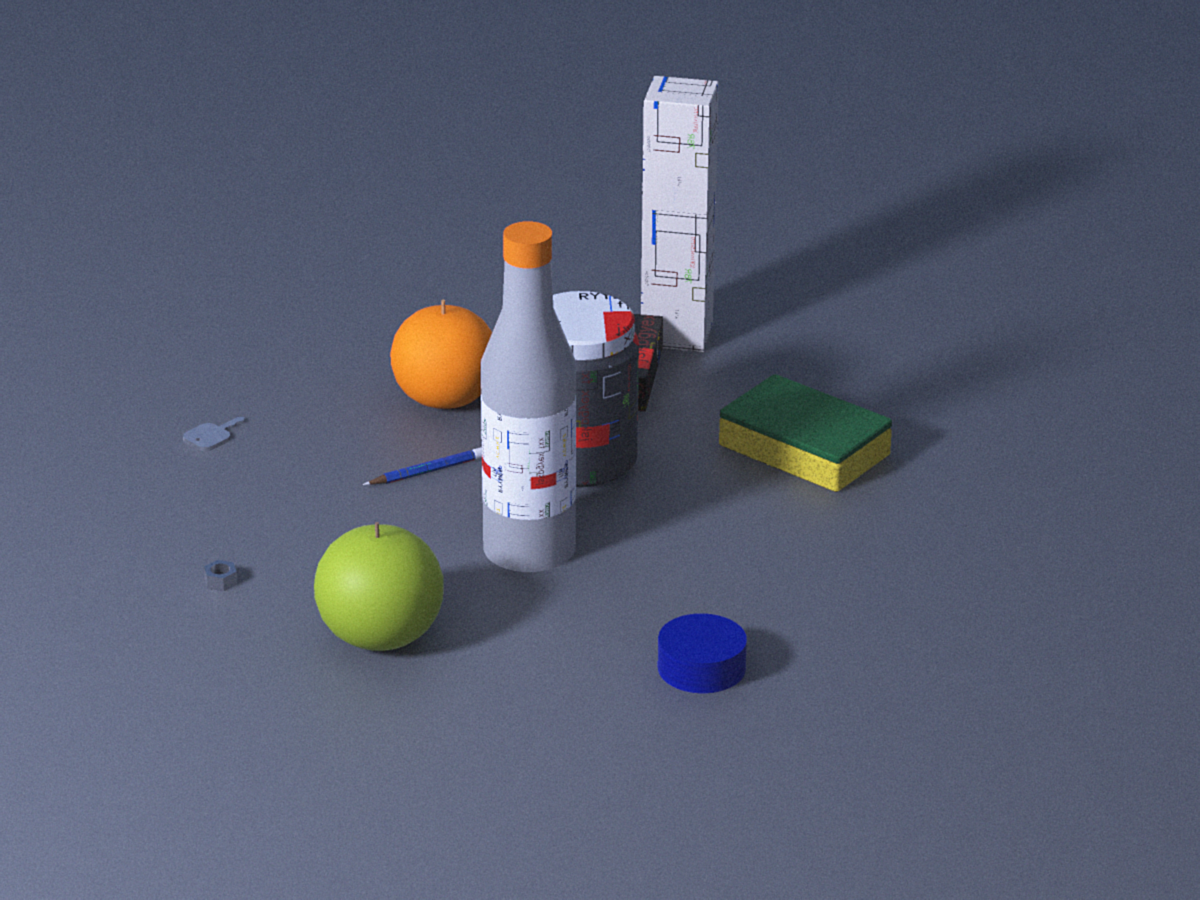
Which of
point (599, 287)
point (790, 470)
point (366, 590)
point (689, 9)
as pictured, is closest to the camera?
point (366, 590)

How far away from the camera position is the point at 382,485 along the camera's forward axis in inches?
95.54

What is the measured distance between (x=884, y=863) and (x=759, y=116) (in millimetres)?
970

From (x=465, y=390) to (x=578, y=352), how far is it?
0.460ft

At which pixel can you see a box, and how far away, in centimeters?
[679,208], 252.5 centimeters

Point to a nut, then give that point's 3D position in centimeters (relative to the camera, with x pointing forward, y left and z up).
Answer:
(220,575), at (231.3, 24.2, -8.0)

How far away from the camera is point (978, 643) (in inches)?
89.40

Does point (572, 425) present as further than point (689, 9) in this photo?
No

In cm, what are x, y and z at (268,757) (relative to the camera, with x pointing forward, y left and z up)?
(216.4, 19.8, -18.3)

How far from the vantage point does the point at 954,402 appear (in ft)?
8.281

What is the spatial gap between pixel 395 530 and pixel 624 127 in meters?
0.728

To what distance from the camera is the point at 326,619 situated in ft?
7.344

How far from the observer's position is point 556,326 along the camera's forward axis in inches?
89.36

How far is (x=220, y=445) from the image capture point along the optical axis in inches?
97.19

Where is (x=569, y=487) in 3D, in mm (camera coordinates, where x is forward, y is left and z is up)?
(2322, 20, -24)

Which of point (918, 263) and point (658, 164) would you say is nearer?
point (658, 164)

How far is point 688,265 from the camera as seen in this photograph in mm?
2547

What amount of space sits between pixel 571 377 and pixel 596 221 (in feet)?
1.597

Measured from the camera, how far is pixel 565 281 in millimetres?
2671
